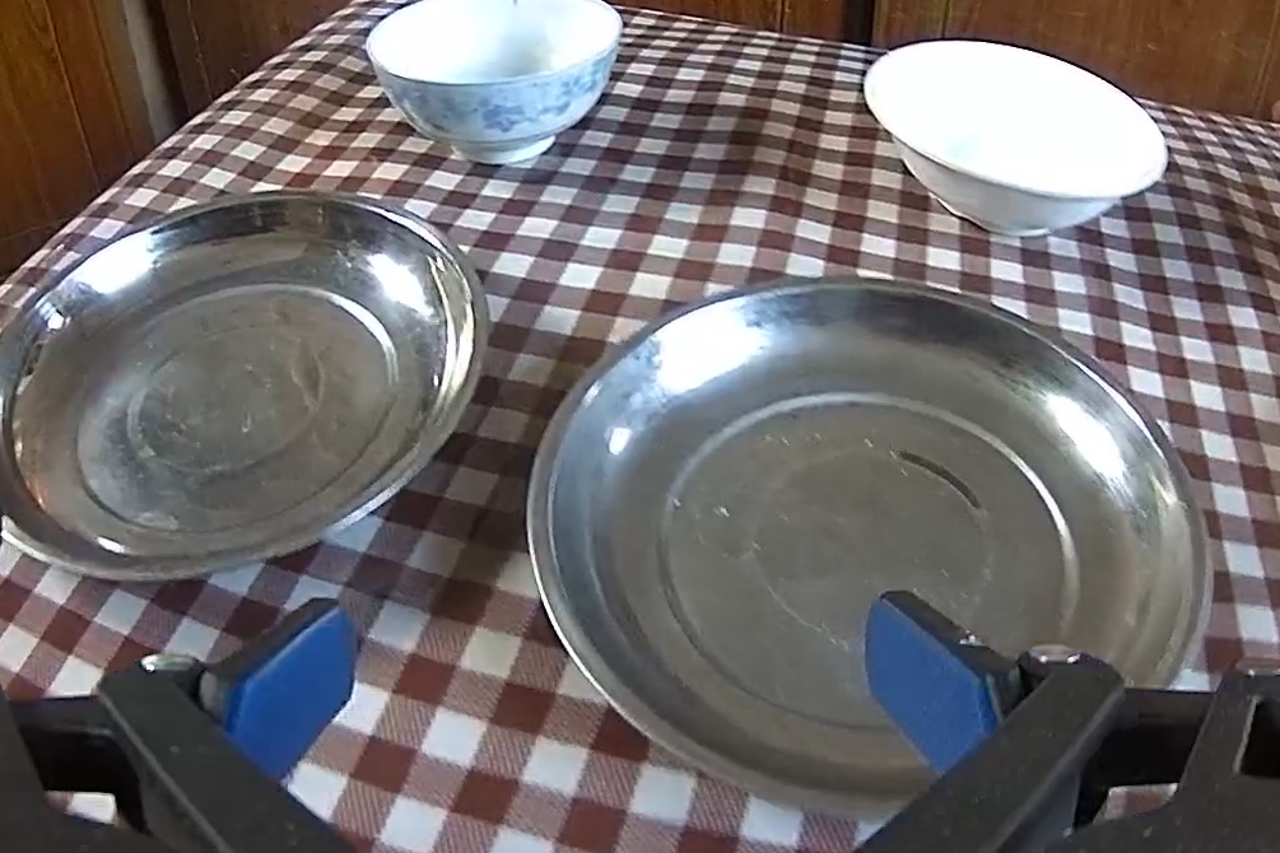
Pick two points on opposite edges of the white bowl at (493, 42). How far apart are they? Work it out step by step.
Actual size: about 11.1 cm
Opposite edges: (377, 74), (609, 74)
Size in pixels = 609 - 377 = 232 px
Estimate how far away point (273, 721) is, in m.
0.101
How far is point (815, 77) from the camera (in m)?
0.556
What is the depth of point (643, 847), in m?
0.229
